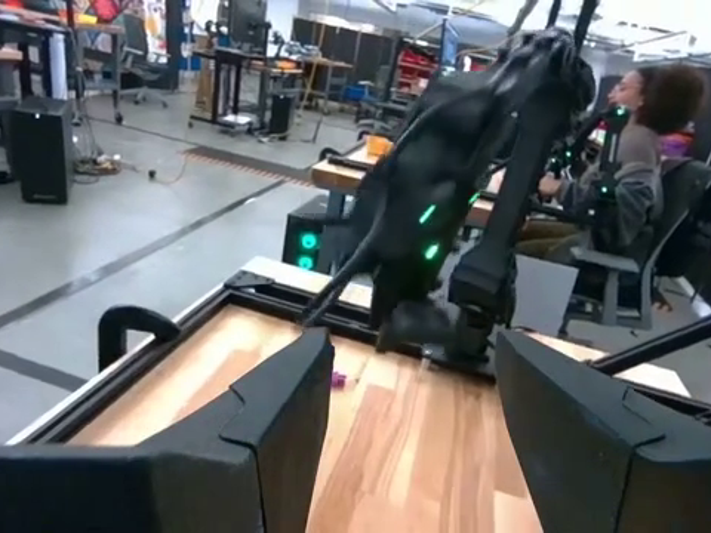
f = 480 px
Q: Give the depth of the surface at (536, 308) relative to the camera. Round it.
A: 5 ft
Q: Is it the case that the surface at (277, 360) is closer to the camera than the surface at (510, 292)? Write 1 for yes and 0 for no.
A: 1
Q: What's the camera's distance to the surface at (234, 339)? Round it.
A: 2 ft
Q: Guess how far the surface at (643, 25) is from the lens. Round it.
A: 14 ft
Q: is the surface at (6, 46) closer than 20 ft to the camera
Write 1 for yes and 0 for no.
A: 1
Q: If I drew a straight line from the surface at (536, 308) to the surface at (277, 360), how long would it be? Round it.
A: 5 ft
